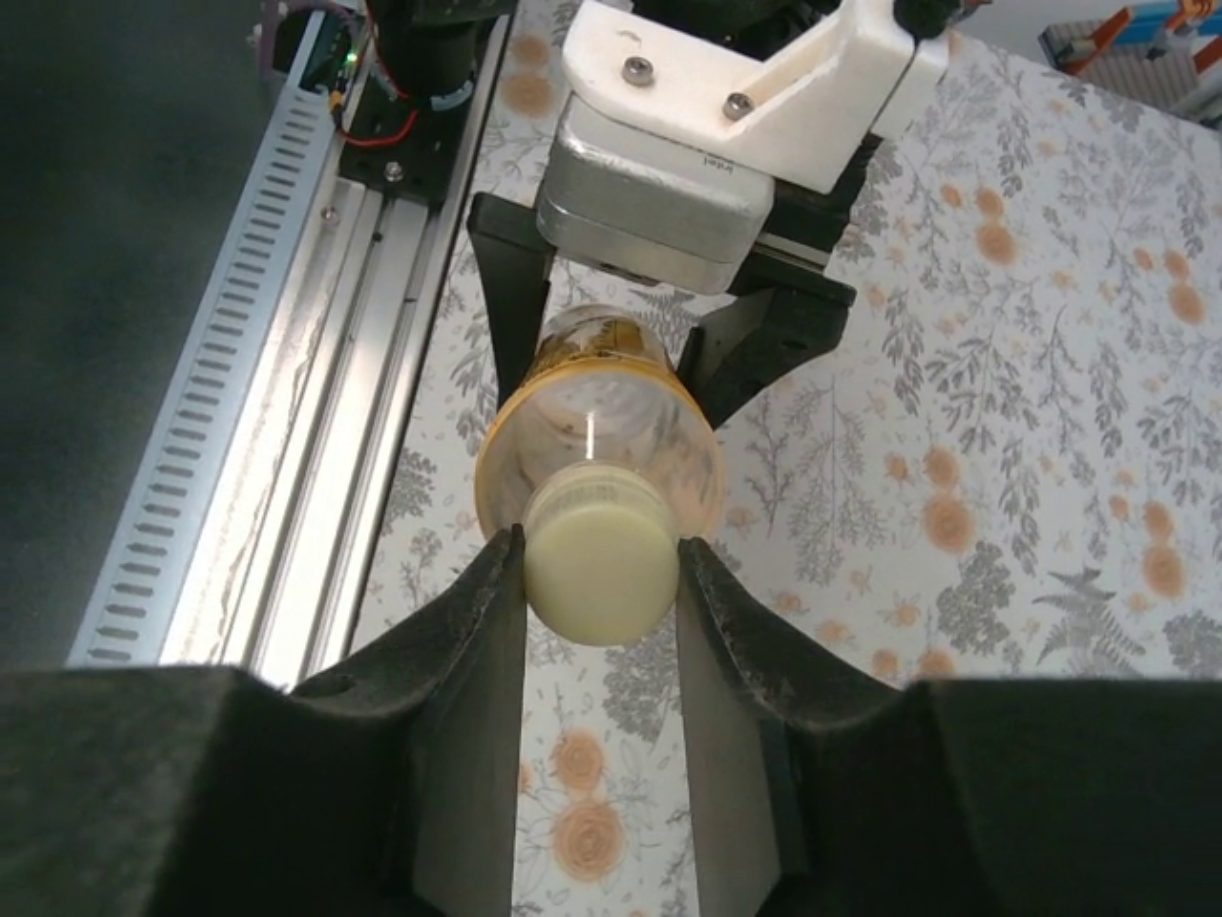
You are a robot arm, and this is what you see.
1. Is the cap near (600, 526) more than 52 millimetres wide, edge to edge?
No
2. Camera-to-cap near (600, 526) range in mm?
134
